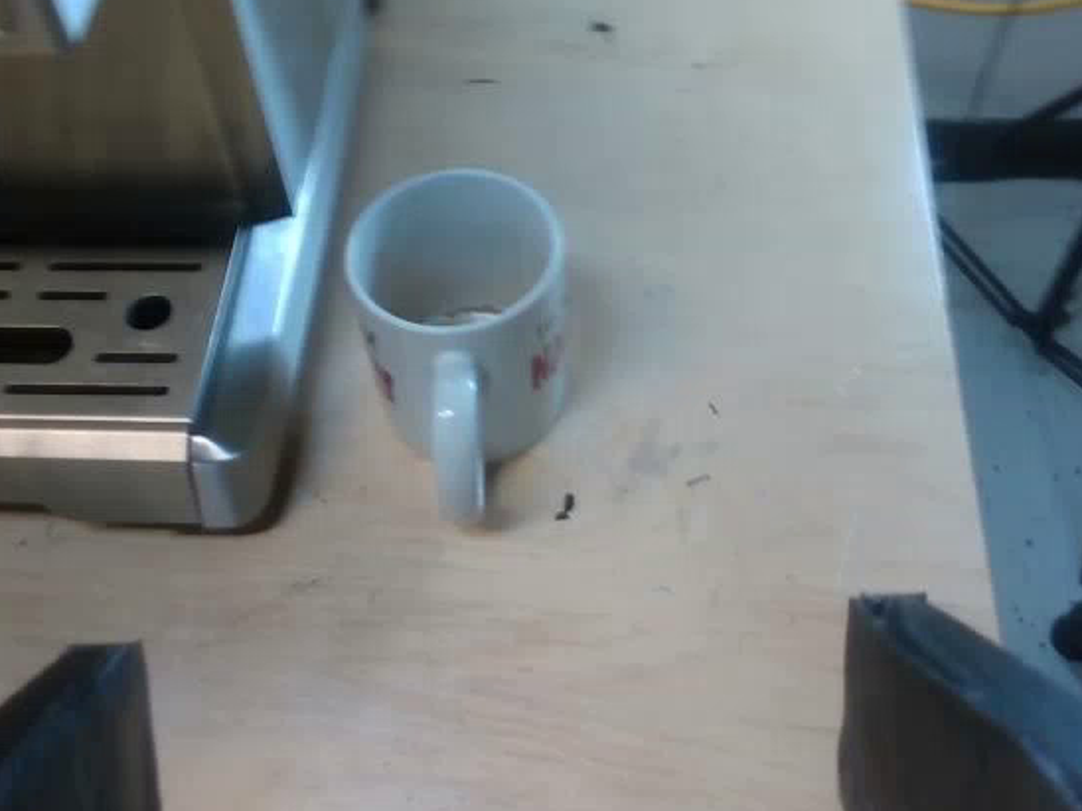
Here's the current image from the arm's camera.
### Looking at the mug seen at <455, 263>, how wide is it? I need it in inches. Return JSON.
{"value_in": 3.0}

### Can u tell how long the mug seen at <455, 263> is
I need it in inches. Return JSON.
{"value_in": 4.8}

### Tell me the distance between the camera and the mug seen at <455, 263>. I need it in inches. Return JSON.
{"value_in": 20.1}

